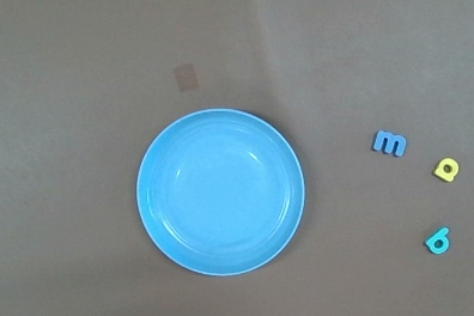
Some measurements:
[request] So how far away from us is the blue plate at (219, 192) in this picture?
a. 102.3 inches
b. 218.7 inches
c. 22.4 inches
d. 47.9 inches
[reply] c. 22.4 inches
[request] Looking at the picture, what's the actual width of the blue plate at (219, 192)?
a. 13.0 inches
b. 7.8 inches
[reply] b. 7.8 inches
